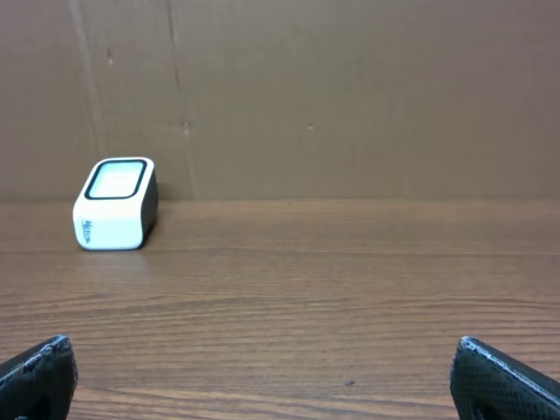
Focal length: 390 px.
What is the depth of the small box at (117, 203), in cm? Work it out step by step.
Actual span ≈ 10.6 cm
Opposite edges: (75, 203), (156, 203)
Span in the image = 156 − 75 = 81 px
Distance = focal length × actual span ÷ span in the image = 390 × 10.6 ÷ 81 = 51.0 cm
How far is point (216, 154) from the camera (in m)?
0.629
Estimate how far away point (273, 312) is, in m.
0.391
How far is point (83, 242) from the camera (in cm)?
51.1
